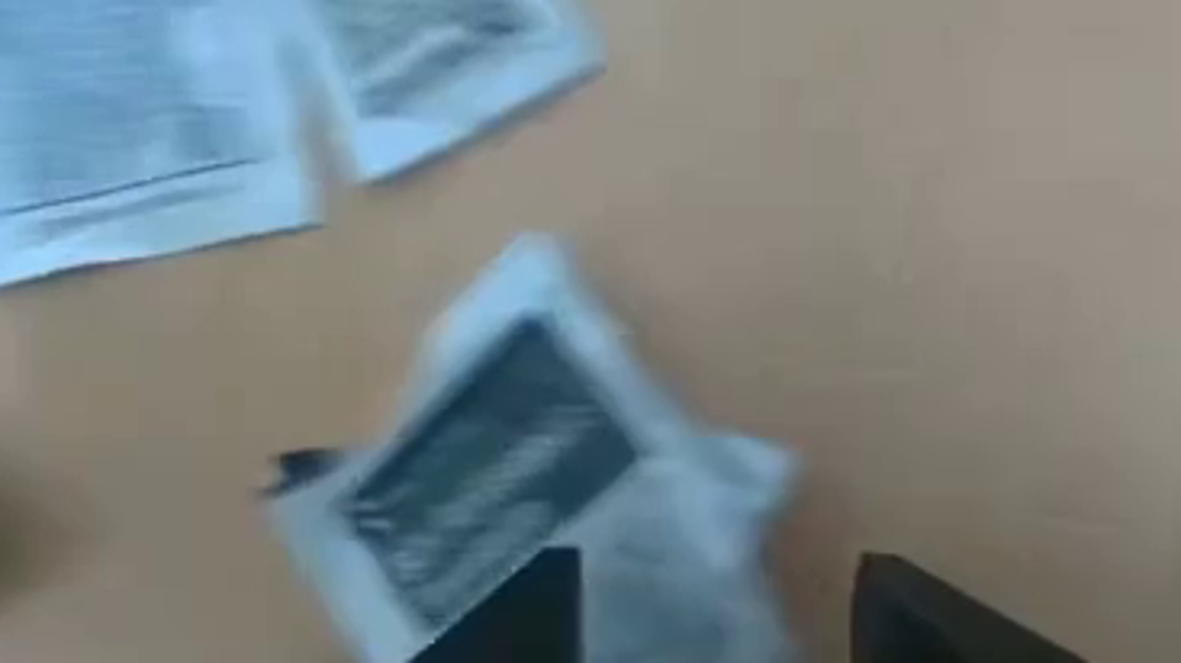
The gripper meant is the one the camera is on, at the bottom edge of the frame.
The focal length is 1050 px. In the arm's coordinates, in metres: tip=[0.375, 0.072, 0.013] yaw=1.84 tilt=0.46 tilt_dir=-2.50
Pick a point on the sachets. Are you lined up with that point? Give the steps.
Sachets: at (519, 500)
Spot straight below the gripper: (726, 624)
Gap right in the image ≈ -0.024 m
Gap up in the image ≈ 0.014 m
Image right, in the arm's axes = (cos(yaw), sin(yaw)) = (cos(1.84), sin(1.84)) = (-0.266, 0.964)
Image up, in the arm's axes = (-sin(yaw), cos(yaw)) = (-0.964, -0.266)
Move = gap right × image right + gap up × image up = -0.024 × (-0.266, 0.964) + 0.014 × (-0.964, -0.266) = (-0.007, -0.027) m
New position = tip + move = (0.375, 0.072) + (-0.007, -0.027) = (0.368, 0.045) m
Length of the move = √((-0.007)² + (-0.027)²) = 0.028 m
Lined up (within 0.02 m)? 0.028 ≥ 0.02, so no
